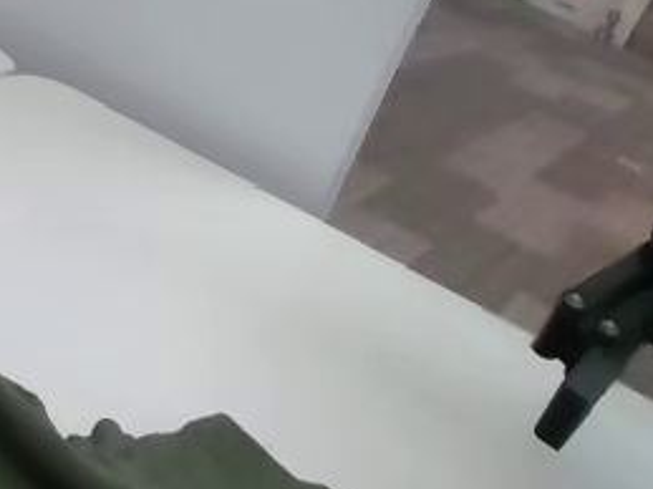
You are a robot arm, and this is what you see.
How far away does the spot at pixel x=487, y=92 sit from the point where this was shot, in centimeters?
Looks like 573.8cm.

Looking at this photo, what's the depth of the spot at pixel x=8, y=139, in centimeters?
Approximately 79.1cm.

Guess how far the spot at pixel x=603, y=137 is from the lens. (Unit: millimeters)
Estimated at 5840mm.

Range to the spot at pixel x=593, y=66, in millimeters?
Around 6827mm.

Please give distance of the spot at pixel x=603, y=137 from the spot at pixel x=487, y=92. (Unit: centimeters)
Straight line: 46.7cm.

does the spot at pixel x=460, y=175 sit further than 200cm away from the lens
yes

